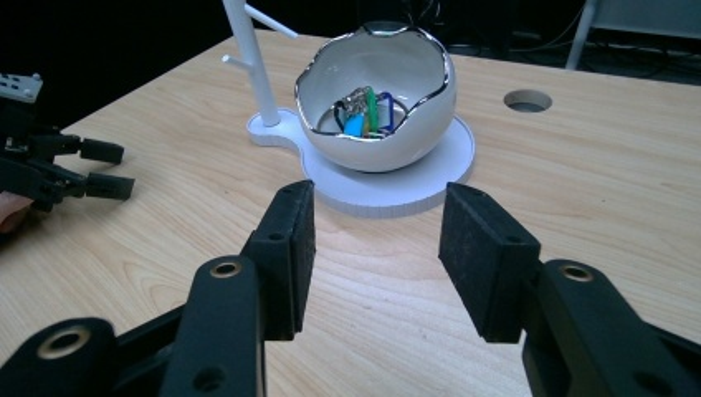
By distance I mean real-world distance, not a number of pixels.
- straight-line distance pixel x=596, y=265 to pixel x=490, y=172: 113 mm
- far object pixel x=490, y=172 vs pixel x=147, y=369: pixel x=490, y=172
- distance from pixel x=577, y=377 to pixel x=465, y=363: 181 mm
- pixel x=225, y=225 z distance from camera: 326 mm
